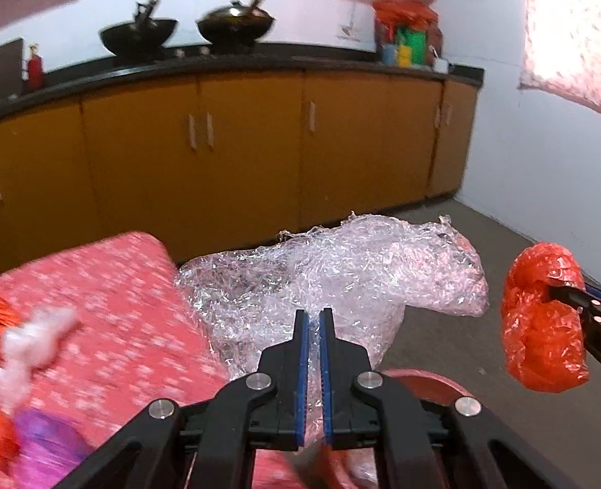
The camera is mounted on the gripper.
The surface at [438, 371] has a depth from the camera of 0.797 meters.
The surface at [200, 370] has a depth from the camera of 0.256 meters.
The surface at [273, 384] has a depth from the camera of 0.077 meters.
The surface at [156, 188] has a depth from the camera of 0.937 meters.
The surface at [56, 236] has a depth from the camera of 0.809 meters.
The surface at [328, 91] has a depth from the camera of 1.064 meters.
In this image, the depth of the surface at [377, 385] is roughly 0.075 meters.
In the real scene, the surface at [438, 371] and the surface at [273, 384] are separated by 0.890 meters, point to point.
